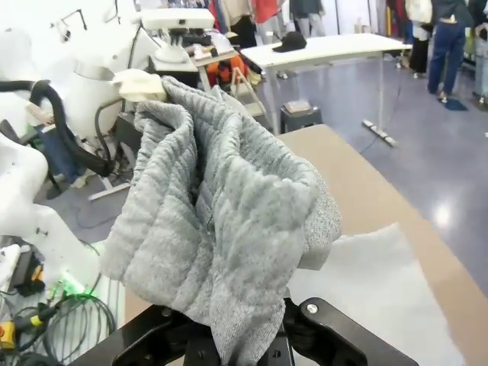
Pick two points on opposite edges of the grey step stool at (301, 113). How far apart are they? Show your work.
Real span ≈ 29.8 cm
Opposite edges: (280, 119), (320, 109)
Apparent span = sqrt((320 - 280)^2 + (119 - 109)^2) = 41 px
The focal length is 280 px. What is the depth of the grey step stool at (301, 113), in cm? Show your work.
Distance from the camera = focal length * real span / apparent span = 280 * 29.8 / 41 = 203.5 cm
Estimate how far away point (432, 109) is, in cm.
235.9
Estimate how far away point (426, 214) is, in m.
1.461
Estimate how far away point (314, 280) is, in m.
0.422
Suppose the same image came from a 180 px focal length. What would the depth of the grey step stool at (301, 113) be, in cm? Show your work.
Distance from the camera = focal length * real span / apparent span = 180 * 29.8 / 41 = 130.8 cm
